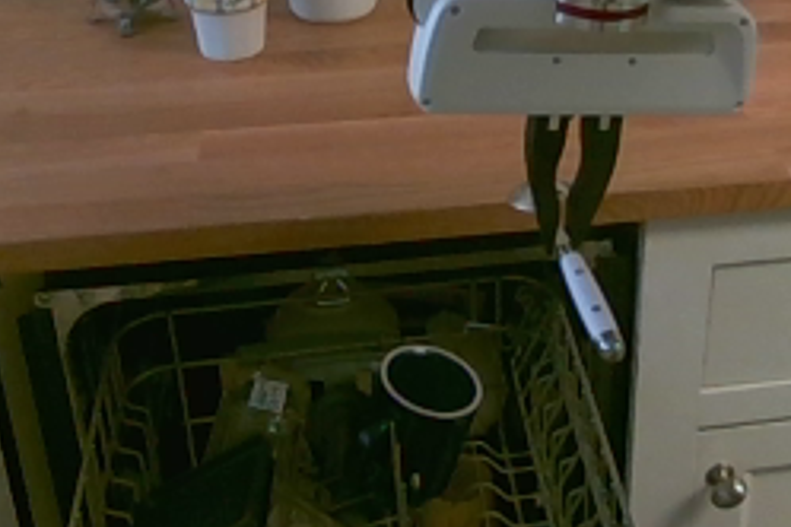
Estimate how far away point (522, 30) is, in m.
0.720
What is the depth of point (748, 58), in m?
0.748
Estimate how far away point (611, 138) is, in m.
0.764
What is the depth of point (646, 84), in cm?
74.6
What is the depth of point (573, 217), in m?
0.789
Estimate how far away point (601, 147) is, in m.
0.765
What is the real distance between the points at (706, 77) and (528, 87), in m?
0.108
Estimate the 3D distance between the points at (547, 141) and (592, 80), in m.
0.047
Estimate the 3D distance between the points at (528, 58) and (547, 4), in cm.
3.4
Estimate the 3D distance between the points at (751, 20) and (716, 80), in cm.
4.3
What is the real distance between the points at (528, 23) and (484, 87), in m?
0.044
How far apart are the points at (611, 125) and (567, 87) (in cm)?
4.3
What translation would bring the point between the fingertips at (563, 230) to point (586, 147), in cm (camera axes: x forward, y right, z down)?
-3.3, 1.1, -5.3
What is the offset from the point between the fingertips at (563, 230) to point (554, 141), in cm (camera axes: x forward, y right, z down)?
-3.9, -0.8, -5.8
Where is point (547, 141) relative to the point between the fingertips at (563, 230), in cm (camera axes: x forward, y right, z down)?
-4.0, -1.2, -5.8
